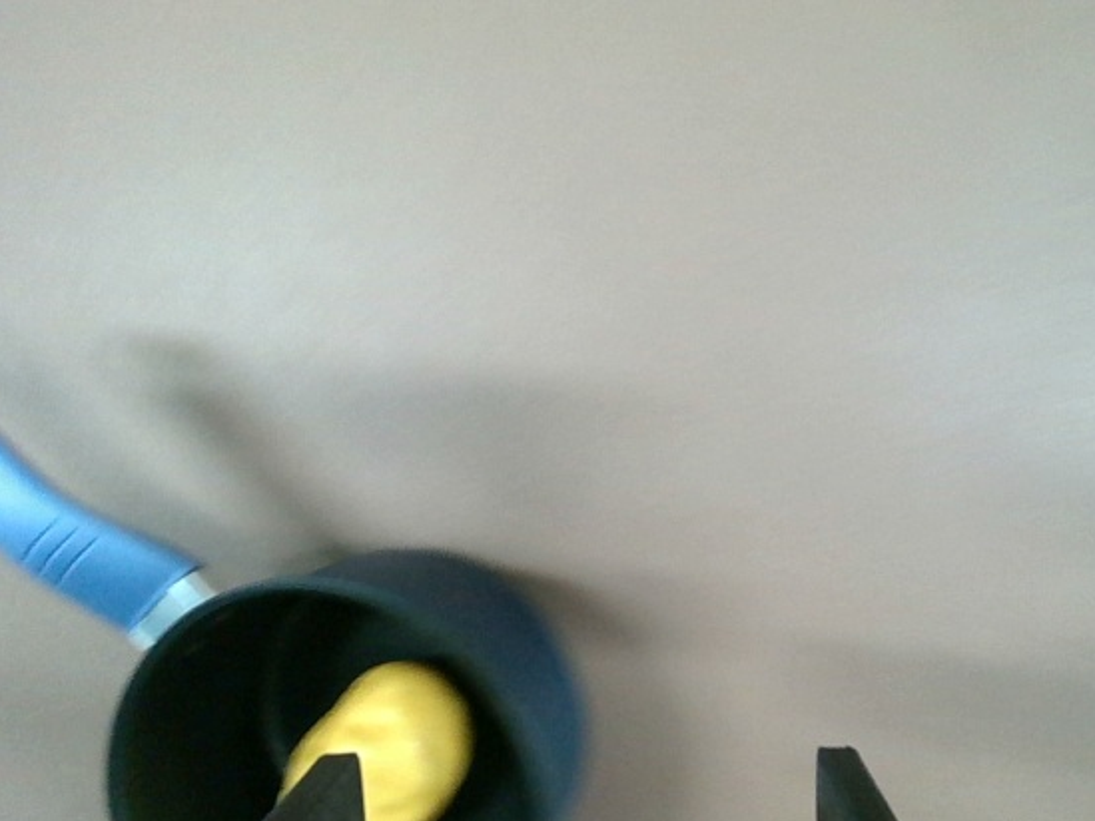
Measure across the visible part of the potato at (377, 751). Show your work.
Real span: about 6.5 cm
Edges: (331, 709), (443, 811)
Span in pixels = sqrt((443 - 331)^2 + (811 - 709)^2) = 151 px
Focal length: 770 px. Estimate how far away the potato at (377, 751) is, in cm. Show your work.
Distance from the camera = focal length * real span / span in pixels = 770 * 6.5 / 151 = 33.1 cm
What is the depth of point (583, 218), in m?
0.310
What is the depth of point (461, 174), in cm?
31.5
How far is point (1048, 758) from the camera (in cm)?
30.9
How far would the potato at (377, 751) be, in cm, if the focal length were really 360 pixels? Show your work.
Distance from the camera = focal length * real span / span in pixels = 360 * 6.5 / 151 = 15.5 cm
